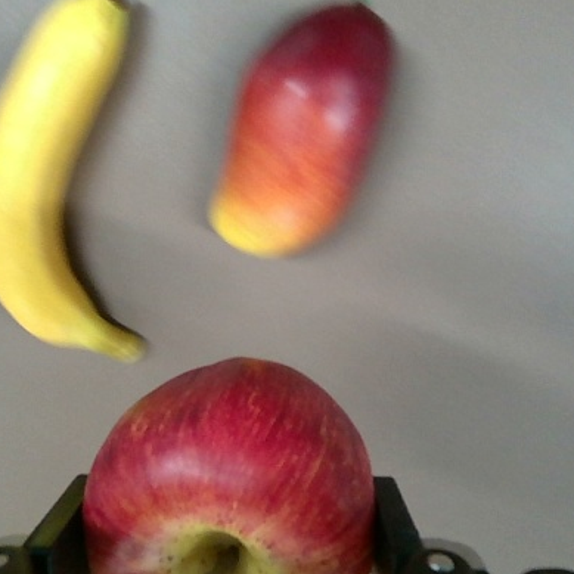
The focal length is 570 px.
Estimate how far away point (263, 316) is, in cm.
32.5
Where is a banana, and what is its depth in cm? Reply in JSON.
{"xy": [61, 74], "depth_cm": 26.7}
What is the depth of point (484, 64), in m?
0.278
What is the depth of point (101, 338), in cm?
32.0
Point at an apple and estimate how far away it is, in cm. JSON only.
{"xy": [227, 505], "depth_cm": 11.9}
